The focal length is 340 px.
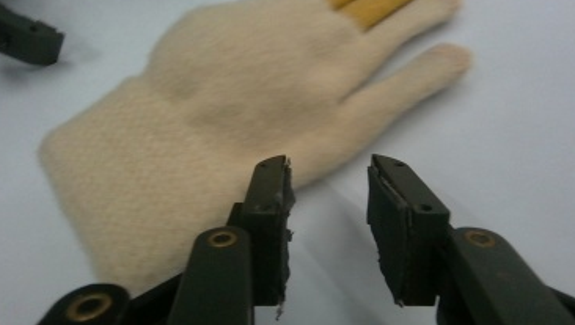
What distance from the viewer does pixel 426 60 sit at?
142 millimetres

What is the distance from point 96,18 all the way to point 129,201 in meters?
0.129

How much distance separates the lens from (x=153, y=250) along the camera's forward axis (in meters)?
0.099

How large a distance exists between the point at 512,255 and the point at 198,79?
0.115 meters

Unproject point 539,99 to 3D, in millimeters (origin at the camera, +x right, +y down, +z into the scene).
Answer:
(107, -27, 141)

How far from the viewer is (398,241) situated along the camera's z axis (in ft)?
0.247

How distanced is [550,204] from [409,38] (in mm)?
93

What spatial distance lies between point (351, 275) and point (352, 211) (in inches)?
0.91

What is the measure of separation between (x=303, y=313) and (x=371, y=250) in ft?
0.101

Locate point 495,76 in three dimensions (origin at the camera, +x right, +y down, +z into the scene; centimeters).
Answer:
(9.3, -3.9, 14.9)

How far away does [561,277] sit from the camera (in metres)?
0.107

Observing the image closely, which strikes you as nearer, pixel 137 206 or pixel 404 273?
pixel 404 273

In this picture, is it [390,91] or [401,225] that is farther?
[390,91]

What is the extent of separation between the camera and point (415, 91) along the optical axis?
13.7cm

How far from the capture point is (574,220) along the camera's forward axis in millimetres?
115

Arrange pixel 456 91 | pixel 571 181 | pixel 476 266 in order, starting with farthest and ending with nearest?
pixel 456 91 > pixel 571 181 > pixel 476 266

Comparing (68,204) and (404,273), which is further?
(68,204)

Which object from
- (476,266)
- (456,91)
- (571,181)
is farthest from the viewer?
(456,91)

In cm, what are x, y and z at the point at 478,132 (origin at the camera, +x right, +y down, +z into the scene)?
(7.8, -1.2, 13.6)

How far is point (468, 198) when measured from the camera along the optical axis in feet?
0.402

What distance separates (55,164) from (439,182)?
0.151 m

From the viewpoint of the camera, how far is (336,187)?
0.426 ft

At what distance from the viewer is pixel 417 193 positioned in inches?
3.03
